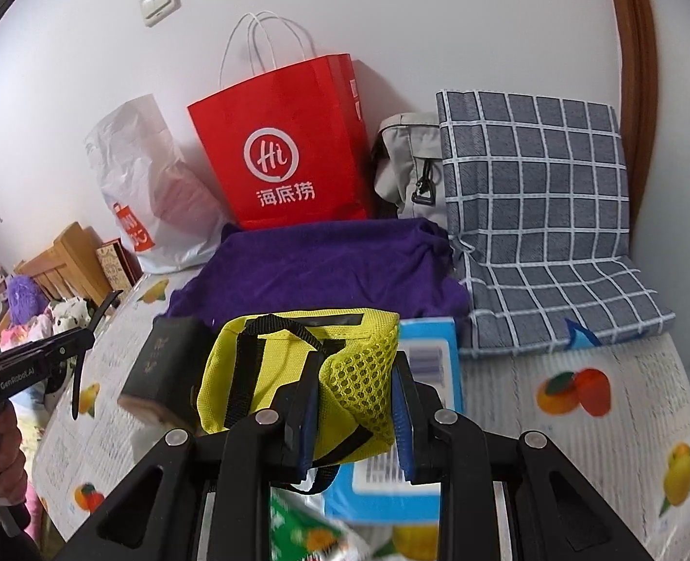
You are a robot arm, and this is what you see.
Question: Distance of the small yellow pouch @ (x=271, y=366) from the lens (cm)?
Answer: 12.1 cm.

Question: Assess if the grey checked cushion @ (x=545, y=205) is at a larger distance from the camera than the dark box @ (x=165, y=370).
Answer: Yes.

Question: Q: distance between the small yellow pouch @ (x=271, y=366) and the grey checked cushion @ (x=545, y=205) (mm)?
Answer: 340 mm.

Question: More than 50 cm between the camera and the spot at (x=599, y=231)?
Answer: No.

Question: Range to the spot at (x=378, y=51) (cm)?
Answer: 35.4 cm.

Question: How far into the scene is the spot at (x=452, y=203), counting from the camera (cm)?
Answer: 30.8 cm.

